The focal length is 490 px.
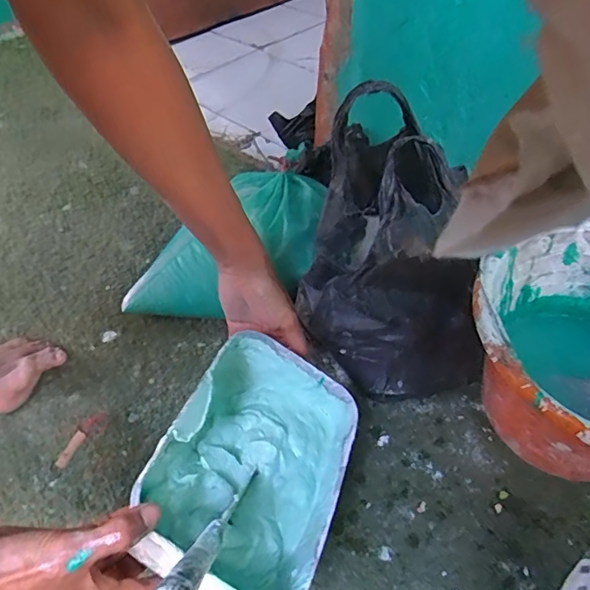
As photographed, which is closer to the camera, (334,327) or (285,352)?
(285,352)

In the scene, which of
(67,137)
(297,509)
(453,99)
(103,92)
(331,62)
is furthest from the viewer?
(67,137)

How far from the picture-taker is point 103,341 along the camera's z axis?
57.9cm

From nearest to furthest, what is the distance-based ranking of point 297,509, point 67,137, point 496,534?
point 297,509
point 496,534
point 67,137

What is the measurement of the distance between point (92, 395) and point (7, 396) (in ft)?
0.267

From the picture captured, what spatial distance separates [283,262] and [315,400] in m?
0.164

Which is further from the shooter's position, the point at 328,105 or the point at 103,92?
the point at 328,105

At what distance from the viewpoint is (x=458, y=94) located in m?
0.547

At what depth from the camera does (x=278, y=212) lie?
0.561m

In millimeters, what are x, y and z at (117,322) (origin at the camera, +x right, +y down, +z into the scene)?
(-217, 34, 595)

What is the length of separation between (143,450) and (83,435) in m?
0.066

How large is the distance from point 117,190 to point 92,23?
1.641 feet

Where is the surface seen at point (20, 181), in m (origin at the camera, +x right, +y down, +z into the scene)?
(-0.438, -0.182, 0.778)

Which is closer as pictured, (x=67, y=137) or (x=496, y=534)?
(x=496, y=534)

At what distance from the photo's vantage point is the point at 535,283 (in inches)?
19.90

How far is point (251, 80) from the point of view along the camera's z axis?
52.32 inches

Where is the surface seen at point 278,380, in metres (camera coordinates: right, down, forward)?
(-0.016, 0.082, 0.468)

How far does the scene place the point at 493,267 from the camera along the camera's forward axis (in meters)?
0.445

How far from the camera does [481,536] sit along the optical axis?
0.438 metres

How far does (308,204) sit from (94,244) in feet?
1.044

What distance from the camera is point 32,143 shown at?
84.0 cm

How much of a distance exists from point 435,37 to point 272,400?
431mm

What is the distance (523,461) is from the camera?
1.577ft
